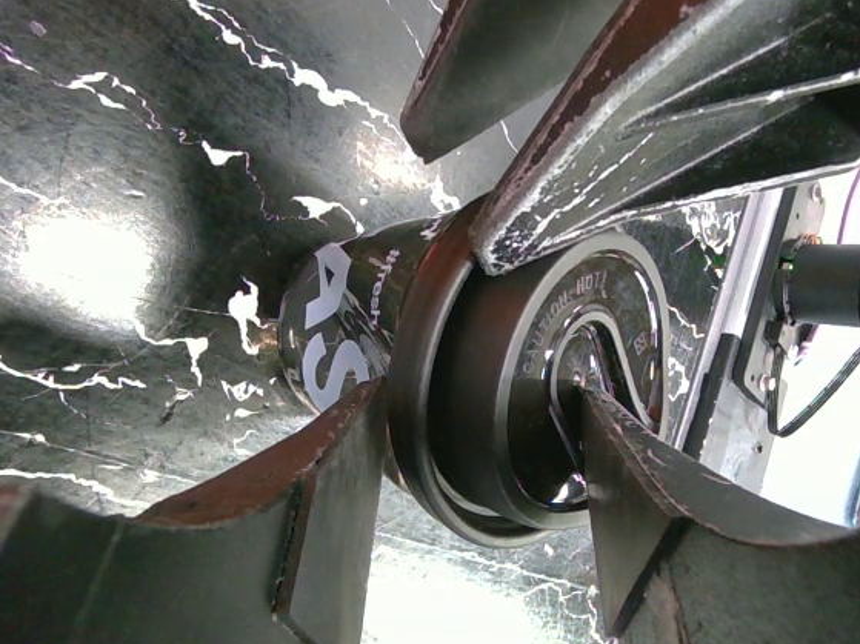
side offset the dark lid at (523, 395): 0.008 meters to the right
